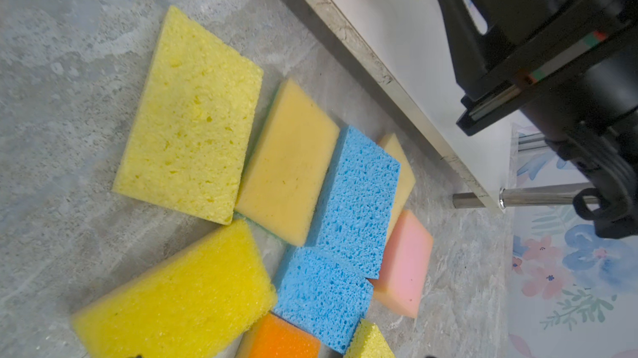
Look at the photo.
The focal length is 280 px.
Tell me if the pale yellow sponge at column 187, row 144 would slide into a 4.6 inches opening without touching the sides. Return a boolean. true
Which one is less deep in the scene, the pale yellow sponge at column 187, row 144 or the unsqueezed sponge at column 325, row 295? the pale yellow sponge
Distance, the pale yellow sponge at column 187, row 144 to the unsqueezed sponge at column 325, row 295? 174 millimetres
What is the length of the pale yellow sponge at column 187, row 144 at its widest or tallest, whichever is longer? 118 millimetres
